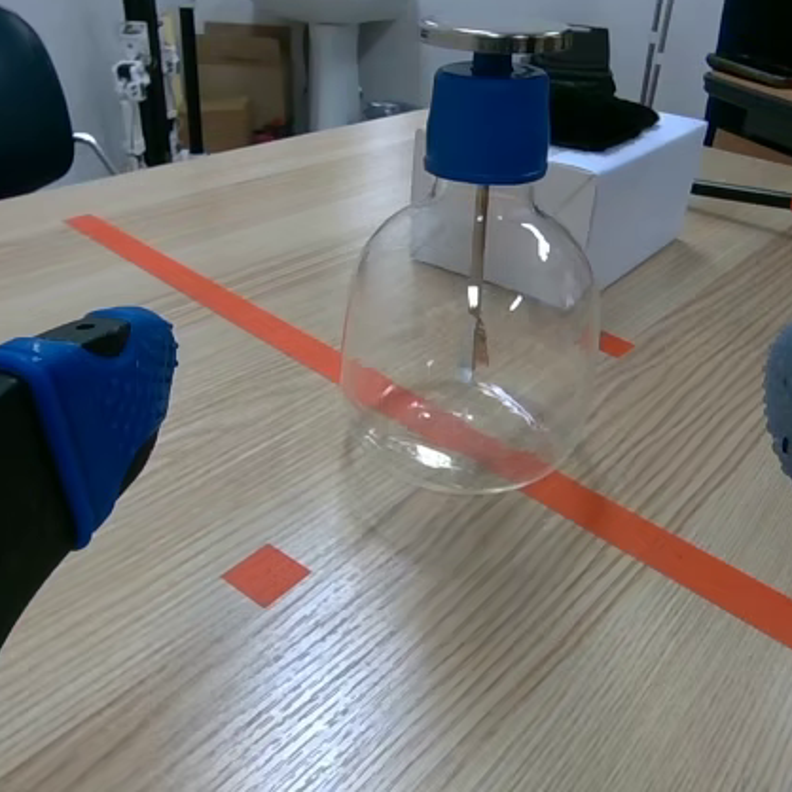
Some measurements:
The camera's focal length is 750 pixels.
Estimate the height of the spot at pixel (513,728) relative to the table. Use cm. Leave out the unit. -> 0.0
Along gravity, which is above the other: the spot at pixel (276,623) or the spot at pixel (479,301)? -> spot at pixel (479,301)
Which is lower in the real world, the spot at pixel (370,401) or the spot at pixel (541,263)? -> spot at pixel (370,401)
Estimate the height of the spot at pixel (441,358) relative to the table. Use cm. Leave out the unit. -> 6.0
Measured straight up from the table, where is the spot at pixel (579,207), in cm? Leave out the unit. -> 5.9
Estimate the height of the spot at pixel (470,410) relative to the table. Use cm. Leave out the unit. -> 4.4
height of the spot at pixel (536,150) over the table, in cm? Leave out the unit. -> 12.0
